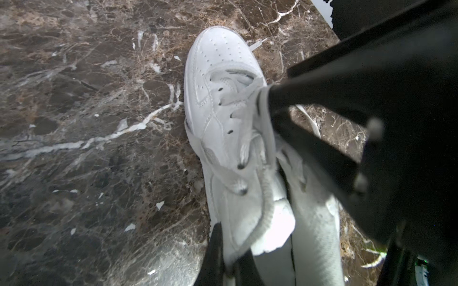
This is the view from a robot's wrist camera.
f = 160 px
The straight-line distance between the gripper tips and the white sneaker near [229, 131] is 6 cm.
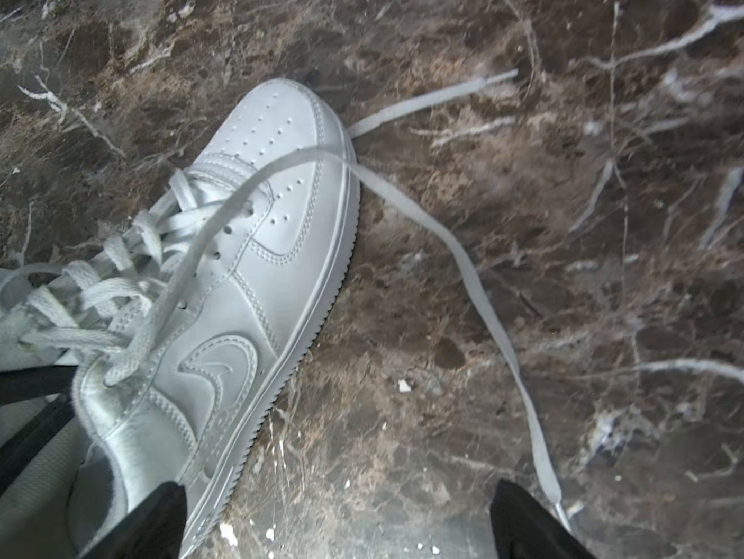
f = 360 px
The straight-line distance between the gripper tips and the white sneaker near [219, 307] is 11 cm.
